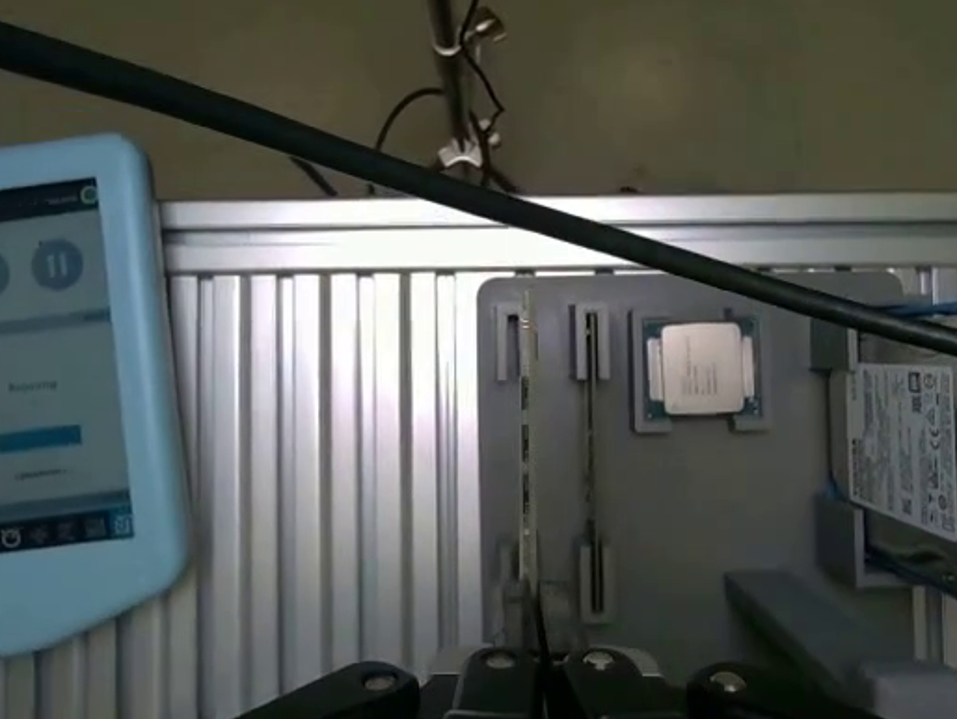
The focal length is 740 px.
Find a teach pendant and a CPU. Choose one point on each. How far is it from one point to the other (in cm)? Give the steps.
Teach pendant: pixel (13, 395), depth: about 32.9 cm
CPU: pixel (702, 367), depth: about 34.4 cm
Gap in the image plane: about 31.6 cm
Depth gap = 34.4 - 32.9 = 1.5 cm
Distance = sqrt(gap in the image plane^2 + depth gap^2) = sqrt(31.6^2 + 1.5^2) = 31.6 cm
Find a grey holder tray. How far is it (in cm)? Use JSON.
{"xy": [702, 528], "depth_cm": 35.4}
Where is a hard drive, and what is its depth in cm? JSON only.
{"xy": [935, 451], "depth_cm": 26.8}
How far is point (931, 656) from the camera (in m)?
0.35
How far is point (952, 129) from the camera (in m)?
1.21
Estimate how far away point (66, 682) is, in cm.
35.5
